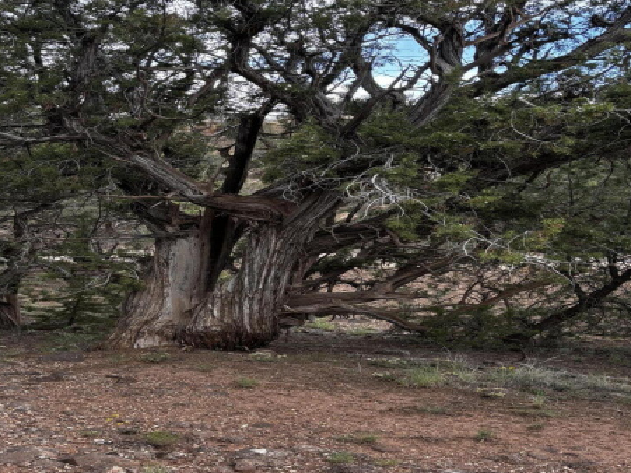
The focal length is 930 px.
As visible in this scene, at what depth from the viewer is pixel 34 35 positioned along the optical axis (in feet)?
31.2

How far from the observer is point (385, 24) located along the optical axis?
368 inches

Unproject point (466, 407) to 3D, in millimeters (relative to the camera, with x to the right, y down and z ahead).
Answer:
(1177, 1338, 7221)

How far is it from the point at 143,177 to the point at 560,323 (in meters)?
5.25

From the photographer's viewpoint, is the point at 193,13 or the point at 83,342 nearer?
the point at 193,13

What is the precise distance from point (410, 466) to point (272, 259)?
15.8ft

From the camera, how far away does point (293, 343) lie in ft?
38.8

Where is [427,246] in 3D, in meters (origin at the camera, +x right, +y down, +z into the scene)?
(1.16, 0.11, 9.66)

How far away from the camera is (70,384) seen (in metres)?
7.89

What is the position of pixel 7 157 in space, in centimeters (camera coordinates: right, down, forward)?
(-354, -91, 1057)

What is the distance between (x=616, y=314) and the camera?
11570 mm

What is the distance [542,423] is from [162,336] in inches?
187

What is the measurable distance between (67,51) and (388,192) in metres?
4.09

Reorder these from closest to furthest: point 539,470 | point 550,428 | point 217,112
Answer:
1. point 539,470
2. point 550,428
3. point 217,112

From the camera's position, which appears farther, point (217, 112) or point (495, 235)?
point (217, 112)

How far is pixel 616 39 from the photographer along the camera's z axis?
9.46 meters

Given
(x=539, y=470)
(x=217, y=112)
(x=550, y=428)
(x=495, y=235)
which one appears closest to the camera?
(x=539, y=470)

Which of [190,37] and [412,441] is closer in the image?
[412,441]

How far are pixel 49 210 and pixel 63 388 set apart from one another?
13.7 feet

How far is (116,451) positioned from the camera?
5518 mm

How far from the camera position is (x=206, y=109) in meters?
10.2

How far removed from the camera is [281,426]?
635 centimetres

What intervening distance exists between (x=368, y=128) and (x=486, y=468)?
439 centimetres
